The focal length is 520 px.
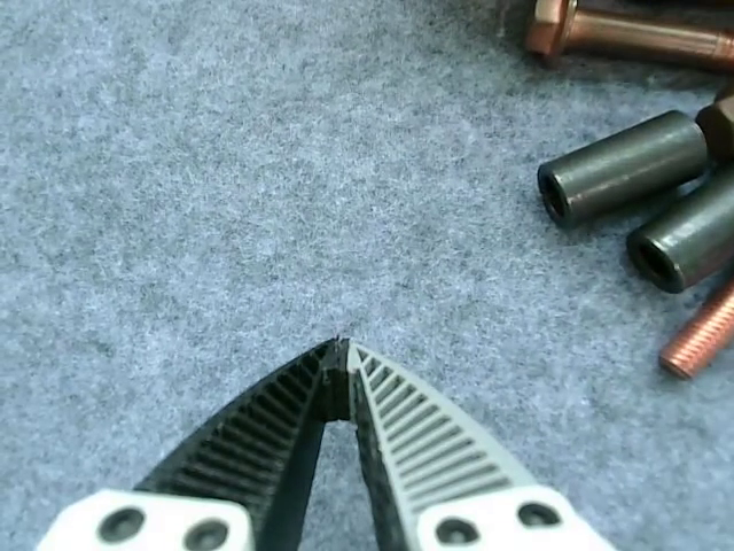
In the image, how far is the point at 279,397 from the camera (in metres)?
0.107

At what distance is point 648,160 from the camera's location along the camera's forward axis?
0.118m

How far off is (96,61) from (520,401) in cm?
15.5

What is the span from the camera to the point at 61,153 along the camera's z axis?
154mm

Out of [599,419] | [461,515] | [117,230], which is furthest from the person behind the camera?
[117,230]

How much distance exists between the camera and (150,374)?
14.1 cm

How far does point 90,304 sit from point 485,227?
11.2cm

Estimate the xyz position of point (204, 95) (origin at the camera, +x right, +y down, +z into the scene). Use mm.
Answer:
(-46, -51, 148)

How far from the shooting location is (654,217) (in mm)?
121

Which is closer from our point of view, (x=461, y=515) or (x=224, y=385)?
(x=461, y=515)

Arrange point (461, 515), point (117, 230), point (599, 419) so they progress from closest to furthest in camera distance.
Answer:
point (461, 515) → point (599, 419) → point (117, 230)

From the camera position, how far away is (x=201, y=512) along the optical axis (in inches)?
2.87

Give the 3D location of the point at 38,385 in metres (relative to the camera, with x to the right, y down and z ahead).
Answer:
(-0.092, 0.031, 0.146)

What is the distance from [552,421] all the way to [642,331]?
0.104 ft

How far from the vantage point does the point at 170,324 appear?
0.466ft

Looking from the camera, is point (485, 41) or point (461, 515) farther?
point (485, 41)

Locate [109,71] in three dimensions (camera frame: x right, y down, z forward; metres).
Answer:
(-0.076, -0.060, 0.154)

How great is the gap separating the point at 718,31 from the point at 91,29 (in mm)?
174

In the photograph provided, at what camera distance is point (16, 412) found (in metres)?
0.145

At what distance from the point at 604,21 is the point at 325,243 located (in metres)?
0.090

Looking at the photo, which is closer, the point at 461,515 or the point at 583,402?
the point at 461,515

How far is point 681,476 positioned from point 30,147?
0.199 m

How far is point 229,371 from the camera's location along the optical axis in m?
0.139
